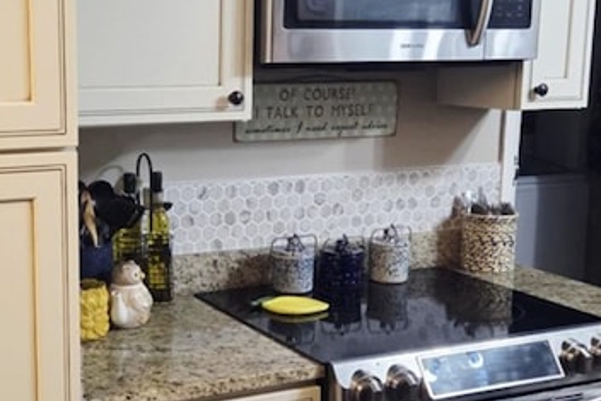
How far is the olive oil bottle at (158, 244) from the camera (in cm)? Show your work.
Edge pixels: (160, 172), (159, 302)
Real size: about 32.2 cm
Apparent size = sqrt((160 - 159)^2 + (302 - 172)^2) = 130 px
Focal length: about 930 px
Distance from the camera = focal length * real size / apparent size = 930 * 32.2 / 130 = 230.4 cm
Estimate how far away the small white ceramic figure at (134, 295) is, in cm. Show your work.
Edge pixels: (130, 260), (131, 329)
Real size: about 15.6 cm
Apparent size = sqrt((131 - 130)^2 + (329 - 260)^2) = 69 px
Distance from the camera = focal length * real size / apparent size = 930 * 15.6 / 69 = 210.3 cm
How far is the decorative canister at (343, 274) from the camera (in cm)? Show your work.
Edge pixels: (340, 237), (340, 304)
Real size: about 17.3 cm
Apparent size = 304 - 237 = 67 px
Distance from the camera = focal length * real size / apparent size = 930 * 17.3 / 67 = 240.1 cm
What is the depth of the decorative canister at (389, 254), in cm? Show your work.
Edge pixels: (391, 224), (391, 285)
Real size: about 16.8 cm
Apparent size = 285 - 224 = 61 px
Distance from the camera = focal length * real size / apparent size = 930 * 16.8 / 61 = 256.1 cm
